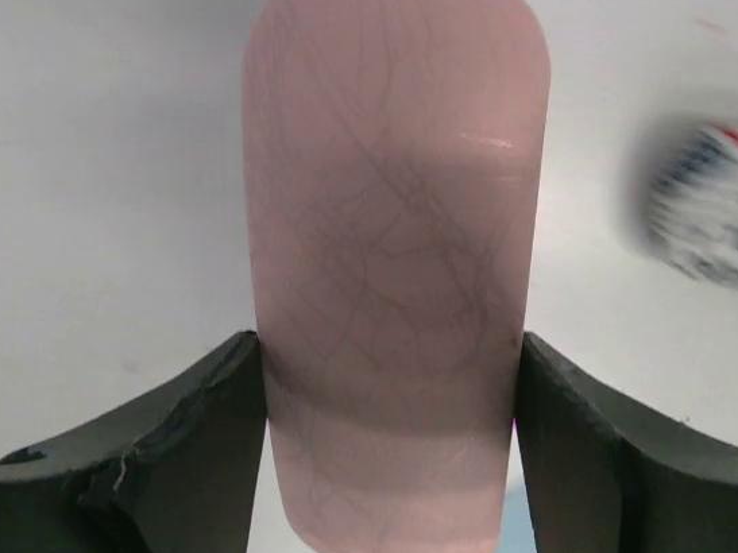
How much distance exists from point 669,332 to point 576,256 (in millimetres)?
57

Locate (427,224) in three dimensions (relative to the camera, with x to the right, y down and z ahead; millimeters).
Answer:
(11, -10, 113)

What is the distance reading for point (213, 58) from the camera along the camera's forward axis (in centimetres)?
21.6

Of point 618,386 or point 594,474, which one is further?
point 618,386

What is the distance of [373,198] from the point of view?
112 millimetres

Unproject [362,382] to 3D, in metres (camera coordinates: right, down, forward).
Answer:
(-0.001, 0.022, 0.123)

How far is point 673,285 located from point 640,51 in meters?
0.098

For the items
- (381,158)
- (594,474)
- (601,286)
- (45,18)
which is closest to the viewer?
(594,474)

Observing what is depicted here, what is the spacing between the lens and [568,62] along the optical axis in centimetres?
22.0

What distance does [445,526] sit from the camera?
0.434 feet

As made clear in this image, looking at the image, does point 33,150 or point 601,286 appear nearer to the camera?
point 33,150

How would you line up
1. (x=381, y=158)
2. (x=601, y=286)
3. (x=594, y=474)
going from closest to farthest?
(x=594, y=474), (x=381, y=158), (x=601, y=286)

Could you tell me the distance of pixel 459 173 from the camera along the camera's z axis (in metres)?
0.110

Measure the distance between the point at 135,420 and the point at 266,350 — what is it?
4.6 cm

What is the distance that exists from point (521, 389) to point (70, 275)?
18.5 cm

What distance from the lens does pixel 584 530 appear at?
8.9 centimetres

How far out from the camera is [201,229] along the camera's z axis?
23.3cm

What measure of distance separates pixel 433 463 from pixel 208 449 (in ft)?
0.168

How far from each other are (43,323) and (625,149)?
244mm

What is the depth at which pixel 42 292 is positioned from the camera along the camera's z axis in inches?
9.33

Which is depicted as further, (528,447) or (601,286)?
(601,286)

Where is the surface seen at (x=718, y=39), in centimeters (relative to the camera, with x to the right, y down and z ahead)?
(13.7, -9.3, 22.0)

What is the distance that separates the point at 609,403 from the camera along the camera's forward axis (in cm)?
9.3
